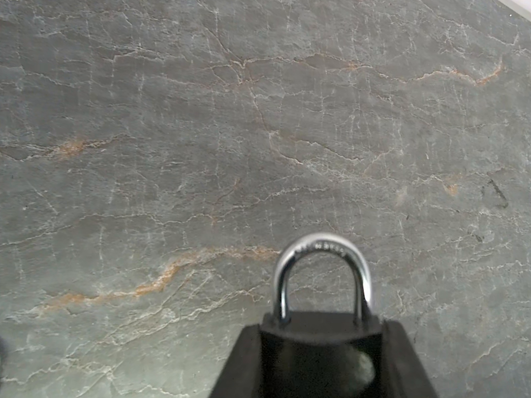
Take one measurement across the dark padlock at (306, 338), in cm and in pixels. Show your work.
True size ≈ 3.1 cm
Opposite edges: (261, 338), (380, 338)
Size in pixels = 380 − 261 = 119 px
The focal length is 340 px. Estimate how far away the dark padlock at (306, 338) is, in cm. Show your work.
Depth = focal length × true size ÷ size in pixels = 340 × 3.1 ÷ 119 = 8.9 cm
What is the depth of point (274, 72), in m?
0.34
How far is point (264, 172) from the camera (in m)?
0.31
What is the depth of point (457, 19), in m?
0.48
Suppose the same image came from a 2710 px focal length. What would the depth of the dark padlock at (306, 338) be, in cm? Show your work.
Depth = focal length × true size ÷ size in pixels = 2710 × 3.1 ÷ 119 = 70.6 cm
